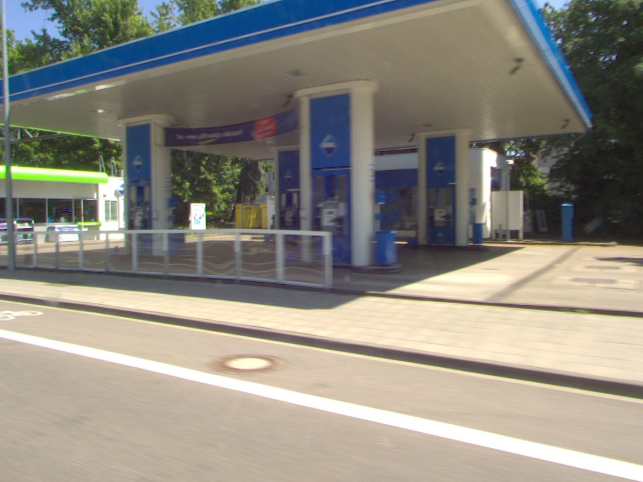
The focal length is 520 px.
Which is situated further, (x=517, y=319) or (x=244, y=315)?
(x=244, y=315)

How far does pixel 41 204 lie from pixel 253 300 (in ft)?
79.5

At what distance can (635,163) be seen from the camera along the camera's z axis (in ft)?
87.2

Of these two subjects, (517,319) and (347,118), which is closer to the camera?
(517,319)

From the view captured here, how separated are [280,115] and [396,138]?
31.0 ft

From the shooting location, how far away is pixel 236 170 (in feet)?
135

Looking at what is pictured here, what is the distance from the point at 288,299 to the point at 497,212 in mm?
19243

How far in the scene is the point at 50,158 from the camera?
4898 cm

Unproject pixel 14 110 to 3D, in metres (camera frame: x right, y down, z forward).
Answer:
(-9.77, -3.98, 16.10)

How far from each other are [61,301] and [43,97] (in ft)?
25.0

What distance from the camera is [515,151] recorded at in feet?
117

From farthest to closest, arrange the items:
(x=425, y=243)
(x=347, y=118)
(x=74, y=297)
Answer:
(x=425, y=243), (x=347, y=118), (x=74, y=297)

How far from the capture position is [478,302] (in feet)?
26.8

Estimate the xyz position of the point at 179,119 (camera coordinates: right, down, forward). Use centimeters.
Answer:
(-498, -411, 1788)

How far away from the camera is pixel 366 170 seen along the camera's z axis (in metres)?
13.3

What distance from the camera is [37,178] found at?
2695 cm

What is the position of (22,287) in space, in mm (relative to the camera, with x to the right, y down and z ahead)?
(-6620, 979, 11325)

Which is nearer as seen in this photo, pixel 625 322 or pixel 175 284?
pixel 625 322

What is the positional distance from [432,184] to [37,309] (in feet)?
53.8

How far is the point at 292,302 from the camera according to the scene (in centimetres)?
887

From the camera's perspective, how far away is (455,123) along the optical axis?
1933 cm

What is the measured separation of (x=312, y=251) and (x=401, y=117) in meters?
6.73

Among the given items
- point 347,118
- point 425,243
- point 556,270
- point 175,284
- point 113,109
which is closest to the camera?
point 175,284
